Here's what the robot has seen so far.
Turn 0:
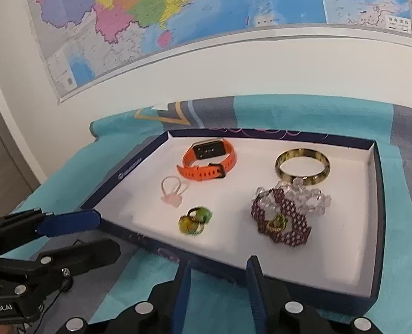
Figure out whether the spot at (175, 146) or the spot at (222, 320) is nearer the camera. The spot at (222, 320)
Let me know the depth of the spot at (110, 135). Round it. 0.56 m
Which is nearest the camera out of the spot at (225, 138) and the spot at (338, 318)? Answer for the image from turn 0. The spot at (338, 318)
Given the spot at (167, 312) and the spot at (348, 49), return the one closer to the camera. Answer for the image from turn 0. The spot at (167, 312)
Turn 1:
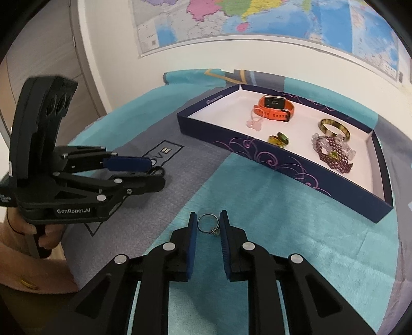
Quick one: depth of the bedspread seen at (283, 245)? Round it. 0.11 m
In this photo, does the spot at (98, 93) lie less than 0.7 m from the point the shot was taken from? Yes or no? No
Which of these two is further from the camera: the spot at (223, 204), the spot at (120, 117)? The spot at (120, 117)
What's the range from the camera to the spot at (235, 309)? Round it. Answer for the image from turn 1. 0.08 m
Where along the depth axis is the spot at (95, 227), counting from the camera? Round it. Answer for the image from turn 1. 0.14 m
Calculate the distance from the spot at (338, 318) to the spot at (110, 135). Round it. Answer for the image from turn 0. 0.59 m
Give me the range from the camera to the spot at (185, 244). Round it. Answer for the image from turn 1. 0.08 m
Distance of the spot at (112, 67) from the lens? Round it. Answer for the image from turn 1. 0.70 m
